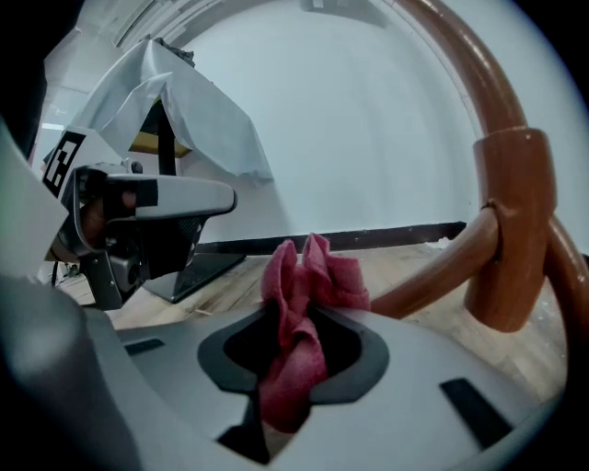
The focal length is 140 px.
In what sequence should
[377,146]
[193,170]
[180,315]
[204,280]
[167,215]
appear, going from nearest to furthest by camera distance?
[167,215], [180,315], [204,280], [377,146], [193,170]

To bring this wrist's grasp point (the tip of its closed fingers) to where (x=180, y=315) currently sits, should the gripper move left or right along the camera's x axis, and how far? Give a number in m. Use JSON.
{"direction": "left", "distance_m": 0.287}

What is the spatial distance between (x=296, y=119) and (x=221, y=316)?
30.86 inches

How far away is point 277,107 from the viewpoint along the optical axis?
564 millimetres

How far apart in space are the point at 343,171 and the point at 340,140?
5.95 inches

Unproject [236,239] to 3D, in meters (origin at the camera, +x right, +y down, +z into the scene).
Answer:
(-0.340, 0.036, 0.773)

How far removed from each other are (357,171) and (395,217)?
0.279 metres

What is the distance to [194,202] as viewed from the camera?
87 mm

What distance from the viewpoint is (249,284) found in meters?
0.419

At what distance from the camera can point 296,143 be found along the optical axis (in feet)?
1.945

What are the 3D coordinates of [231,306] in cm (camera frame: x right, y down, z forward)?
(-16.0, 18.4, 30.6)

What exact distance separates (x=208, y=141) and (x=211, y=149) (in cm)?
2.8

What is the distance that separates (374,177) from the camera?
55.6 cm

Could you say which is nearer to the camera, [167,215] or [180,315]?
[167,215]

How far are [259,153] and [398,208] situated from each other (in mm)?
718

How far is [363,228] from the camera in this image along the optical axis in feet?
2.020

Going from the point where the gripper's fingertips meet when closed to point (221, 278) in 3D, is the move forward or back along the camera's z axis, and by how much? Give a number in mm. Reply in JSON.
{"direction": "forward", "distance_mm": 373}

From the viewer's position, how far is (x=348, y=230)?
632 mm

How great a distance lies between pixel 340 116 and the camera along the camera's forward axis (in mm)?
525

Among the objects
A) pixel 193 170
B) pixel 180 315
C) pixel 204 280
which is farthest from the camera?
pixel 193 170

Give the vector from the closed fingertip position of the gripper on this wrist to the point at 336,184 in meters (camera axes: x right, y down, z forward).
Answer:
(0.194, -0.277, 0.493)

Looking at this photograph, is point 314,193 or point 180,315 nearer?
point 180,315

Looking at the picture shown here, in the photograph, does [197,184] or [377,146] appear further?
[377,146]

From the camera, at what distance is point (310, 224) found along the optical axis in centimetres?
66.4

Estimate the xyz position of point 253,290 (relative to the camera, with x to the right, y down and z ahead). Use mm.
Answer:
(-123, 168, 384)

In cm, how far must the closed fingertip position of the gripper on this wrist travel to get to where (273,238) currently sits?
61.7

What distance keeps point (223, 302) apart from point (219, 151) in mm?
477
